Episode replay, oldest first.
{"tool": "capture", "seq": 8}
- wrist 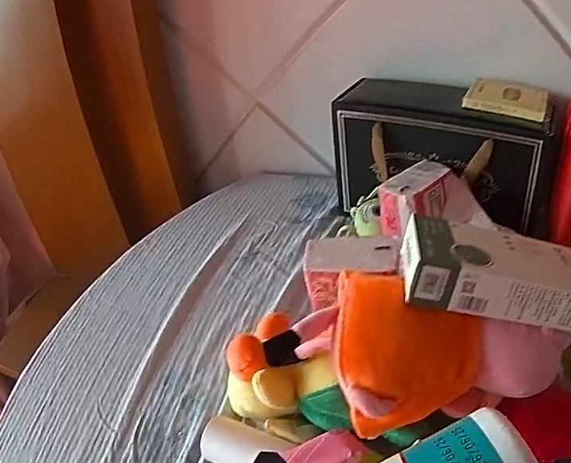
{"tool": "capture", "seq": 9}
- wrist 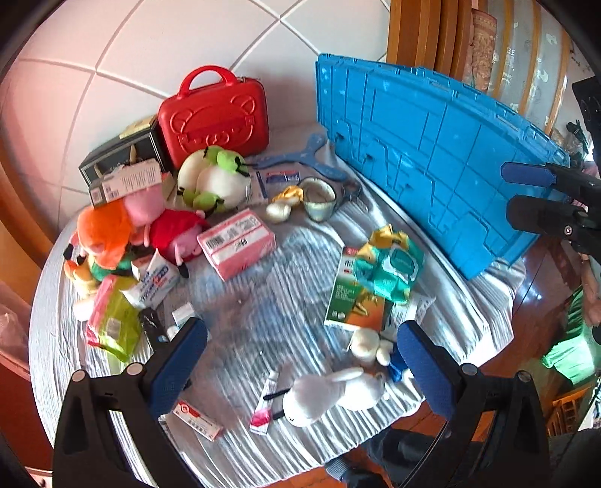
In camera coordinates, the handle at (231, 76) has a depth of 45.1 cm.
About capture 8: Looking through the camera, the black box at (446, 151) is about 57.5 cm away.
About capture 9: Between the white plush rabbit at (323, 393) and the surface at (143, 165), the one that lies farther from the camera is the surface at (143, 165).
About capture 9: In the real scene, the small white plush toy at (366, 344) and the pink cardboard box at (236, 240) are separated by 26.2 cm, point to point.
